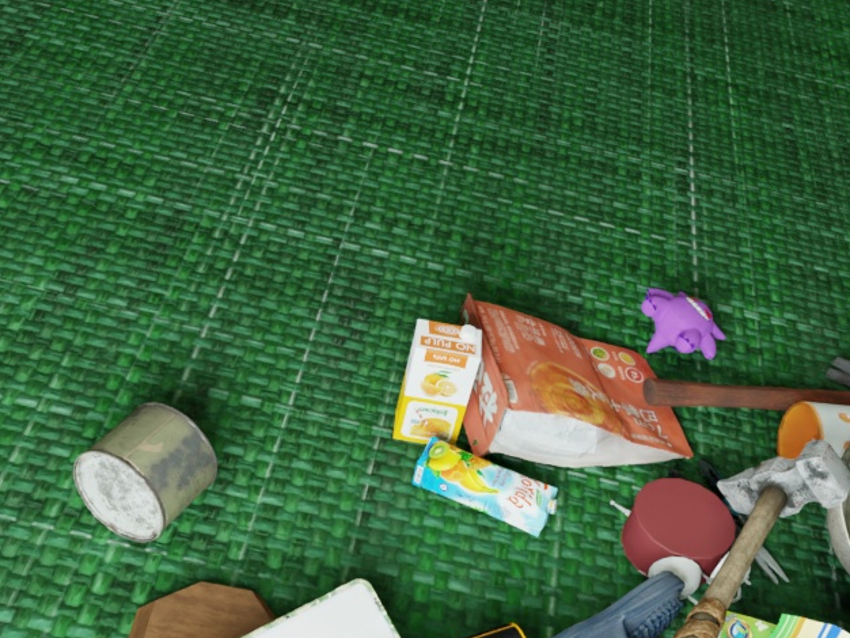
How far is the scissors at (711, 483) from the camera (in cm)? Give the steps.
Edge pixels: (677, 469), (787, 583)
True span across the view: about 14.8 cm
Span in the image = sqrt((787 - 677)^2 + (583 - 469)^2) = 158 px
Focal length: about 1250 px
Depth = focal length * true span / span in the image = 1250 * 14.8 / 158 = 117.1 cm
